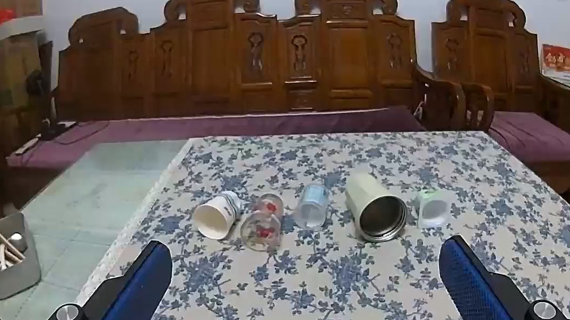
**How wide is the white paper cup, so I know how far to open the claw?**
0.067 m

**Checking: how far is the bench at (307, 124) from my camera right now?**
1.473 m

**What is the distance between the camera and the white paper cup?**
0.564 m

**I'd like the distance from the camera to the steel-lined cream mug.**
0.561 m

